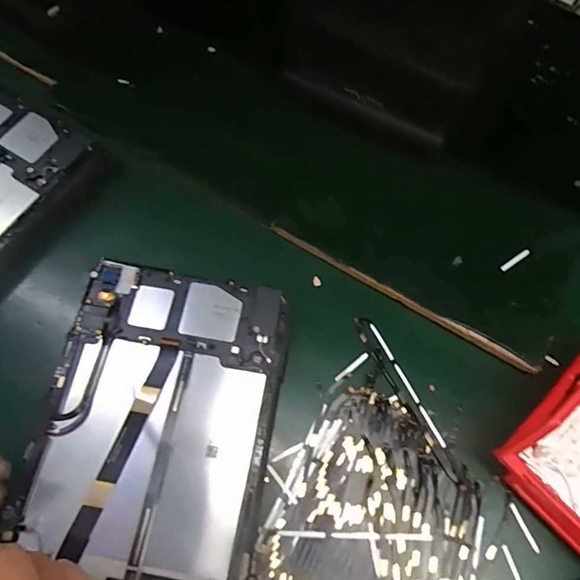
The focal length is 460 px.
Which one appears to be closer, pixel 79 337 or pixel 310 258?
pixel 79 337

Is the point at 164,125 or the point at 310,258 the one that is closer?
the point at 310,258

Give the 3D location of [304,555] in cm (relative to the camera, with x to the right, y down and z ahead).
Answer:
(0.9, 17.4, 30.0)

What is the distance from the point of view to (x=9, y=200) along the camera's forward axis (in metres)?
0.38

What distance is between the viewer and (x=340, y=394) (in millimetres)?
343

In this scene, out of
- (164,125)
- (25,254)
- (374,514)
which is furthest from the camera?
(164,125)

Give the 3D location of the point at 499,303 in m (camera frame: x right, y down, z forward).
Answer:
(0.169, 0.011, 0.371)

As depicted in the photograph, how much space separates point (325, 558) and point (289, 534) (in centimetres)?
2.7

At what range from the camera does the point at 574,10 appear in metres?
0.51

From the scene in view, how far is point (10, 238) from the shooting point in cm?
36.8

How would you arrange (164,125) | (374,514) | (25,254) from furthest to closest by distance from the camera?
(164,125) > (25,254) > (374,514)

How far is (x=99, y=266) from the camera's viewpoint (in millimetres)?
353

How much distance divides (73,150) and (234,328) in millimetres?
215

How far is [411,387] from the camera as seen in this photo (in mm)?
349

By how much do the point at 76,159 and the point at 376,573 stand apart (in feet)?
1.29

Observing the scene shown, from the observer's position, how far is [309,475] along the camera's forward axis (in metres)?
0.32

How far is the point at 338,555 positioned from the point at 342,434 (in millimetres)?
76

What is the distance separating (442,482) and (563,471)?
8.4cm

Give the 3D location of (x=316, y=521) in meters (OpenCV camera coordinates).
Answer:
(0.018, 0.155, 0.308)

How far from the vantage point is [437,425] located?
1.111 ft

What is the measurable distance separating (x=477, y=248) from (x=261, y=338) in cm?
19.5

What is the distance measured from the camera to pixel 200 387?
0.43 meters
